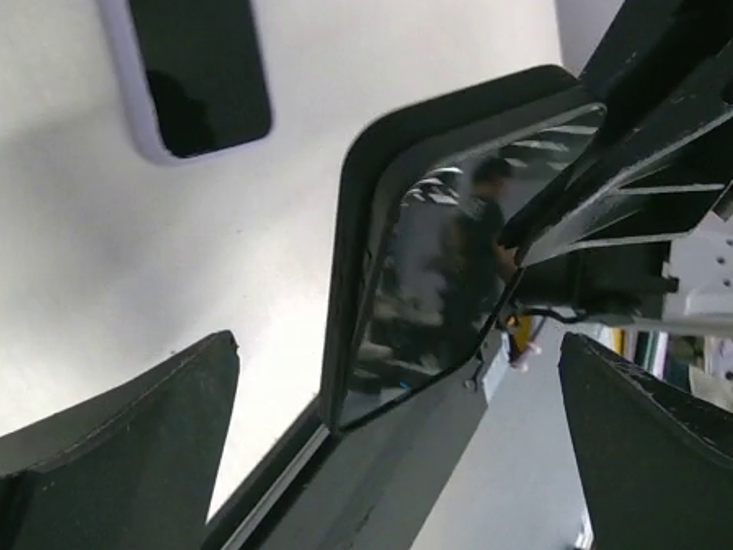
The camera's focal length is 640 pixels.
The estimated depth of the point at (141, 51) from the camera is 25.4 cm.
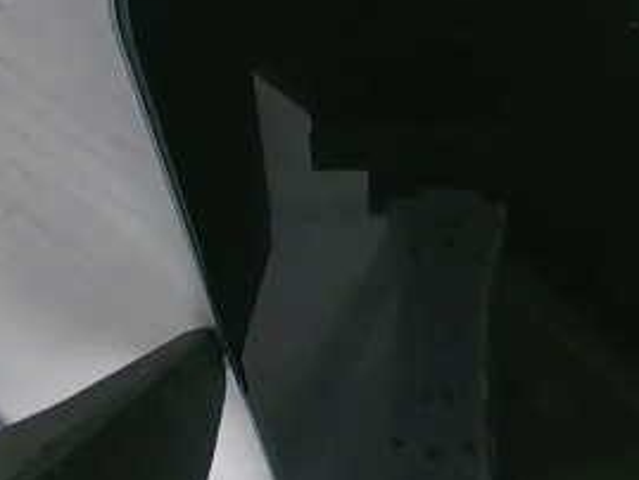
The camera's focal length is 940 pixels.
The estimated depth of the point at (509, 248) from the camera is 12.1 cm.
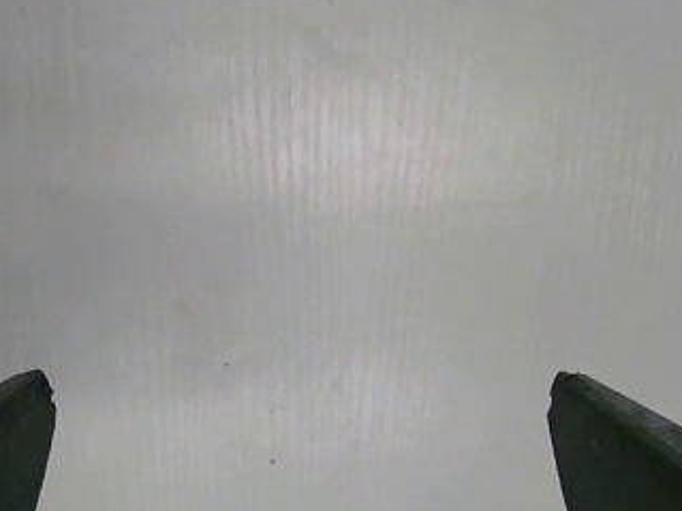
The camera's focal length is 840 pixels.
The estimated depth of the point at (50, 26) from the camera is 24.8 cm.
